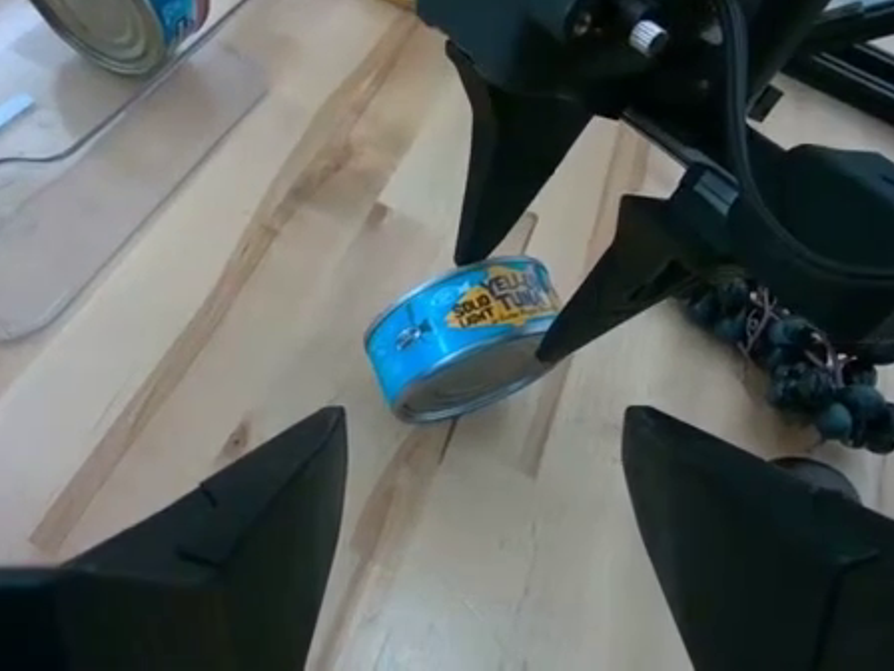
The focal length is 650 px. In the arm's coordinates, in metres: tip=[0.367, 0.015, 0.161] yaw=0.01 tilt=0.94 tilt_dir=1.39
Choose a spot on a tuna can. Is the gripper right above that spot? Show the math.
Tuna can: at (459, 336)
Going straight down, the gripper lands at: (351, 597)
Offset right in the picture ≈ 0.024 m
Offset up in the picture ≈ 0.078 m
Picture right, in the arm's axes = (cos(yaw), sin(yaw)) = (cos(0.01), sin(0.01)) = (1.000, 0.010)
Picture up, in the arm's axes = (-sin(yaw), cos(yaw)) = (-0.010, 1.000)
Move = offset right · picture right + offset up · picture up = 0.024 · (1.000, 0.010) + 0.078 · (-0.010, 1.000) = (0.023, 0.078) m
New position = tip + move = (0.367, 0.015) + (0.023, 0.078) = (0.390, 0.093) m
Distance to move = √(0.023² + 0.078²) = 0.081 m
Lined up (within 0.02 m)? 0.081 ≥ 0.02, so no
